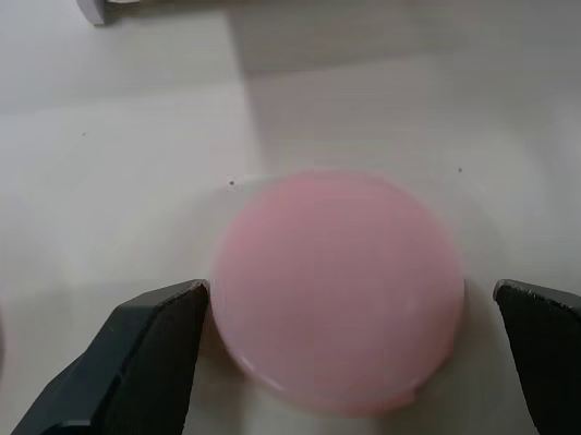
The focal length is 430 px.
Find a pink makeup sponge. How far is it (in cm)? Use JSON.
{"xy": [339, 284], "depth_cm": 9.0}
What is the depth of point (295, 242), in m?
0.10
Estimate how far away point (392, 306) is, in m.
0.09
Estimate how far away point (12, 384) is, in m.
0.09
